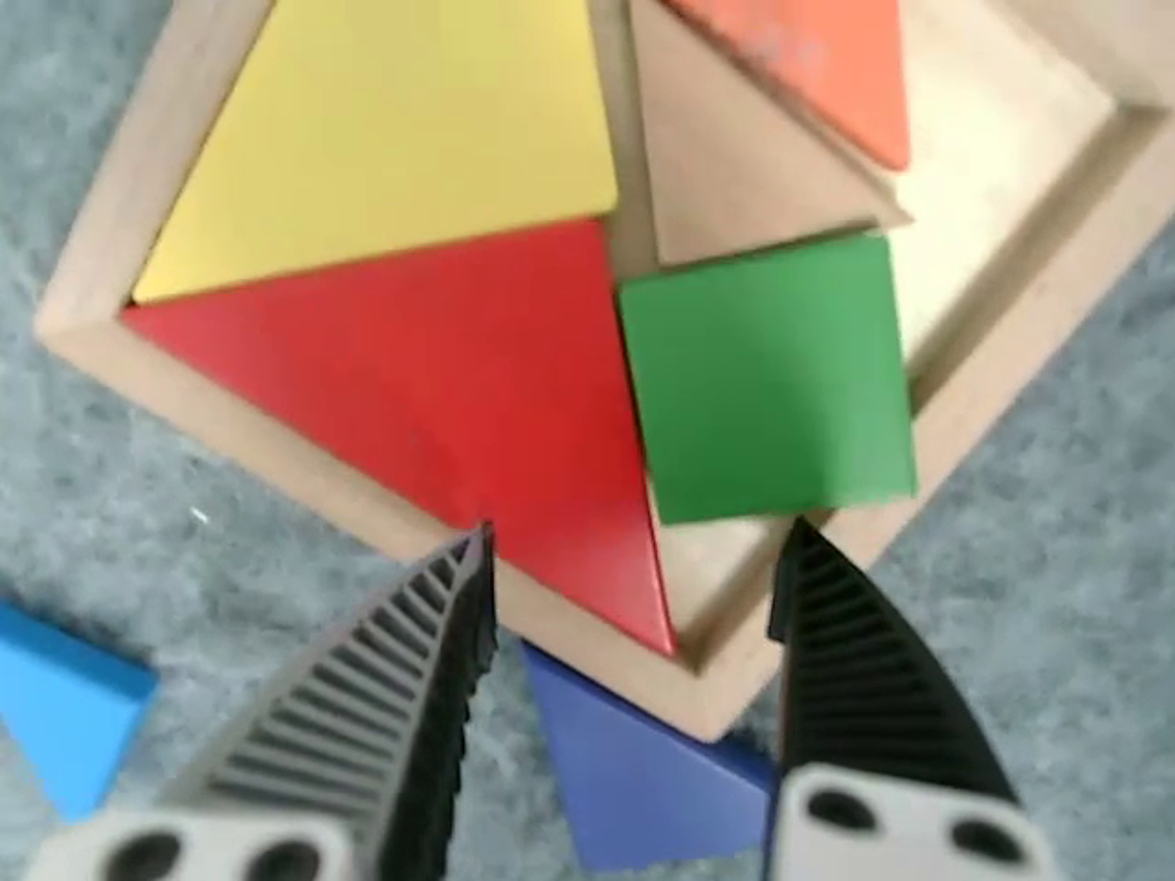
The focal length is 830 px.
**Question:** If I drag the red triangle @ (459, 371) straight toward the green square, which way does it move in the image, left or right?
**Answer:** right

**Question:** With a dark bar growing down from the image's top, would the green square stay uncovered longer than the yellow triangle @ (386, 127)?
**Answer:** yes

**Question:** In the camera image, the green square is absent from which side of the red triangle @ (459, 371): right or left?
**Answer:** left

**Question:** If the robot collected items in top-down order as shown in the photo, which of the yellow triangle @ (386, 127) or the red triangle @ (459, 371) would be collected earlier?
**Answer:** the yellow triangle

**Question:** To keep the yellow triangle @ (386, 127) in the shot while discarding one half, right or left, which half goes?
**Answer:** right

